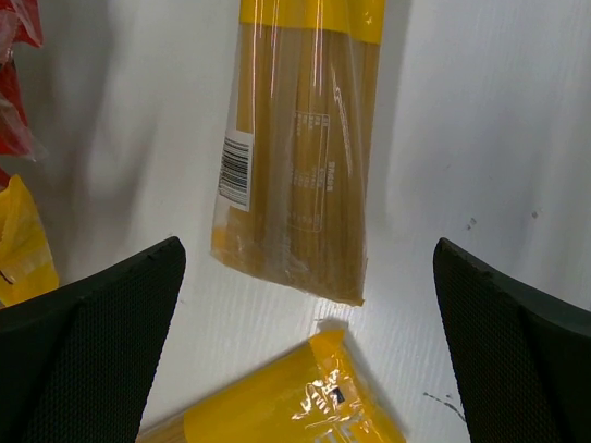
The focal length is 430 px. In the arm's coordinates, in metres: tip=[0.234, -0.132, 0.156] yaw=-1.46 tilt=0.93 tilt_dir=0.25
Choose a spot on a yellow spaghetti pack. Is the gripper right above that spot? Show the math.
Yellow spaghetti pack: at (305, 406)
Going straight down, the gripper lands at: (327, 239)
Gap right in the image: about -0.028 m
Gap up in the image: about -0.113 m
Image right, in the arm's axes = (cos(yaw), sin(yaw)) = (cos(-1.46), sin(-1.46)) = (0.111, -0.994)
Image up, in the arm's axes = (-sin(yaw), cos(yaw)) = (0.994, 0.111)
Move = gap right * image right + gap up * image up = -0.028 * (0.111, -0.994) + (-0.113) * (0.994, 0.111) = (-0.115, 0.015) m
New position = tip + move = (0.234, -0.132) + (-0.115, 0.015) = (0.119, -0.117) m
Length of the move = sqrt((-0.115)^2 + 0.015^2) = 0.116 m
Lined up (within 0.02 m)? 0.116 >= 0.02, so no
